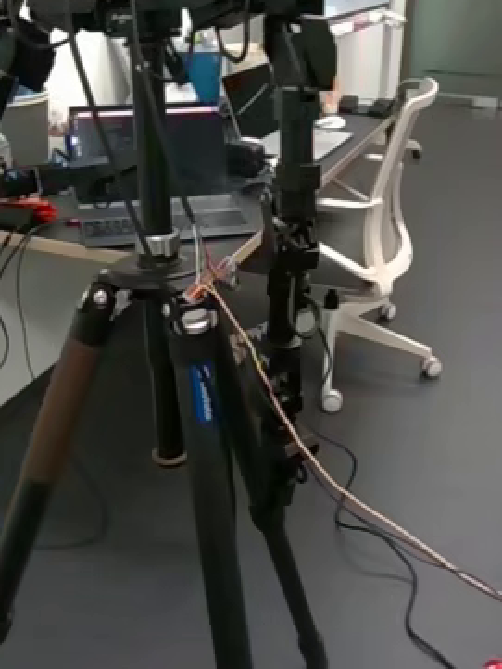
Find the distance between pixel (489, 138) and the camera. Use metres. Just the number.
5.17

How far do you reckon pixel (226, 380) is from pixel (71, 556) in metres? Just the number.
1.12

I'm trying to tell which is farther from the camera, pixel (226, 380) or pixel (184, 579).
pixel (184, 579)

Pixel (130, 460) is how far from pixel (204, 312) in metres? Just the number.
1.39

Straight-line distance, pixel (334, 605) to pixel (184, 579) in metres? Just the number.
0.33

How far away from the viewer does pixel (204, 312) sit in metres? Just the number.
0.70

